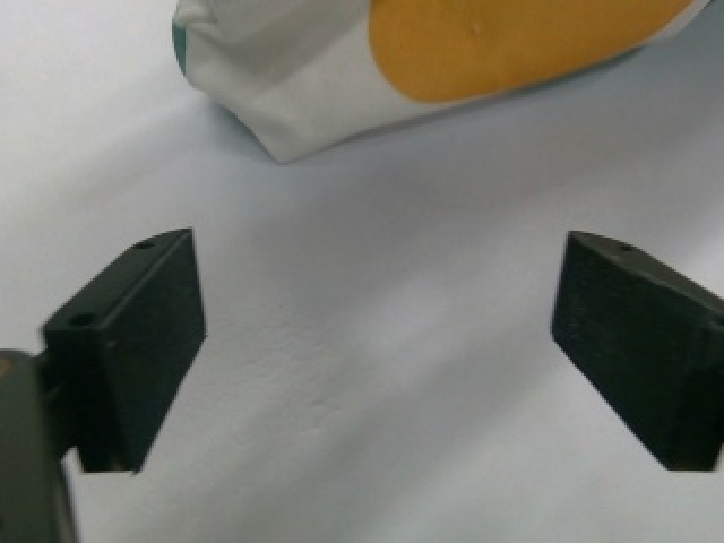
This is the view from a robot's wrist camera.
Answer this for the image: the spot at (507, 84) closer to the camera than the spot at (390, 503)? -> no
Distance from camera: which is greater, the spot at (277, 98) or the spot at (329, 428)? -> the spot at (277, 98)
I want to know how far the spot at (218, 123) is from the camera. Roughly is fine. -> 8 in
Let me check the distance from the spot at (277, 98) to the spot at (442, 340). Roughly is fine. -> 4 in
